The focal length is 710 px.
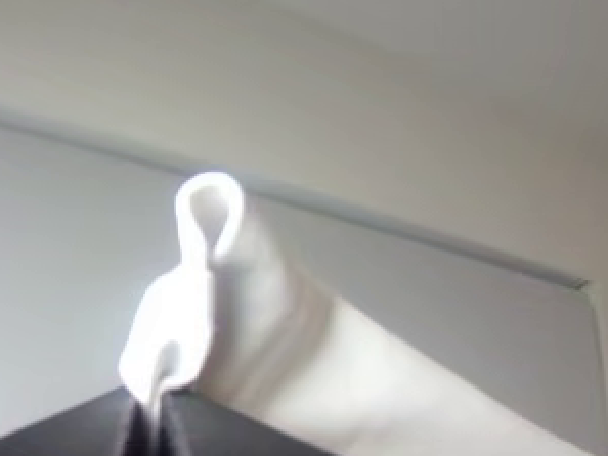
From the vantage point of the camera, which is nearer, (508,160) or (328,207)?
(328,207)

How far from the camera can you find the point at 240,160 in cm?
111.4

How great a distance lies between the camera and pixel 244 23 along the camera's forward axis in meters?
1.265

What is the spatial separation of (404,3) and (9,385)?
0.958 m

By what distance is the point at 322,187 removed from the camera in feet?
3.850

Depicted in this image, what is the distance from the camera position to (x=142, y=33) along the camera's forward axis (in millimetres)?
1140

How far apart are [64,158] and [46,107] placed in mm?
86

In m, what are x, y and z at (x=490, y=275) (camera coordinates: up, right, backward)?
(-0.086, 0.351, -1.290)

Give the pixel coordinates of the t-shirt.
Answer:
(400,416)

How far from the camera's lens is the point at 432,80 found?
1.449 meters

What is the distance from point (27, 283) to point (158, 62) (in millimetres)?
450

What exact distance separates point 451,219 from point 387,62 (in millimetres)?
349

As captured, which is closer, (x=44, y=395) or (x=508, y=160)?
(x=44, y=395)

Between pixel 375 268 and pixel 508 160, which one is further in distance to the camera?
pixel 508 160

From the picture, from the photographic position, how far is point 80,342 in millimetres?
874

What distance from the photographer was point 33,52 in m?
1.020

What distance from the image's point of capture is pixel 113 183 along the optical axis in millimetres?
998

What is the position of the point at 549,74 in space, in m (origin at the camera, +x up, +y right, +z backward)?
(0.321, 0.540, -1.438)
